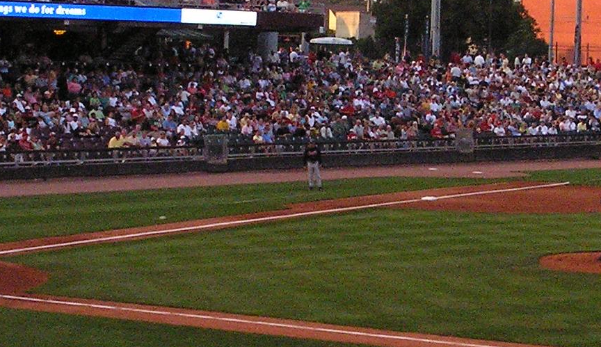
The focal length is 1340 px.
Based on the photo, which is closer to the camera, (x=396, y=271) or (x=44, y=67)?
(x=396, y=271)

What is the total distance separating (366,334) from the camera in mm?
17660

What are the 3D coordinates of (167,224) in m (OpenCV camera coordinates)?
(-2.82, 1.09, 28.64)

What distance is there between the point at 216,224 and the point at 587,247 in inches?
314

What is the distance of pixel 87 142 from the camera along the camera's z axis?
39.7 m

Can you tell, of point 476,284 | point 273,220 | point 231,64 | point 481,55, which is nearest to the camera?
point 476,284

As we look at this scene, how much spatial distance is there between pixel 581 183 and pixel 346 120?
10117 millimetres

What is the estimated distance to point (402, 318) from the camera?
61.3 feet

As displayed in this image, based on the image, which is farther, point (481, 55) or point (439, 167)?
point (481, 55)

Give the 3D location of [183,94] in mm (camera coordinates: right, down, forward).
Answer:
(-3842, -2623, 44530)

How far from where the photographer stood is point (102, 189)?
35.5 m

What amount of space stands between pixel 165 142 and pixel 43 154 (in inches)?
185

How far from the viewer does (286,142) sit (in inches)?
1710

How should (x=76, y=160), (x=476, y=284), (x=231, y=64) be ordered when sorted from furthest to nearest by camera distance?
(x=231, y=64), (x=76, y=160), (x=476, y=284)

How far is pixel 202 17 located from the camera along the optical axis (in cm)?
4574

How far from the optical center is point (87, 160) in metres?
38.4

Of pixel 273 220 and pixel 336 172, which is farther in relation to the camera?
pixel 336 172

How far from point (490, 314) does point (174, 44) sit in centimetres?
3169

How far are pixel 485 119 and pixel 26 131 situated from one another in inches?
765

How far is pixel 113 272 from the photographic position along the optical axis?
74.1 ft

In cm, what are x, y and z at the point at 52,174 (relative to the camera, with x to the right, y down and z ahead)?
(-688, 4, 3766)

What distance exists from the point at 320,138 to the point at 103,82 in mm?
7317

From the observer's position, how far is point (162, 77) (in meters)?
46.2
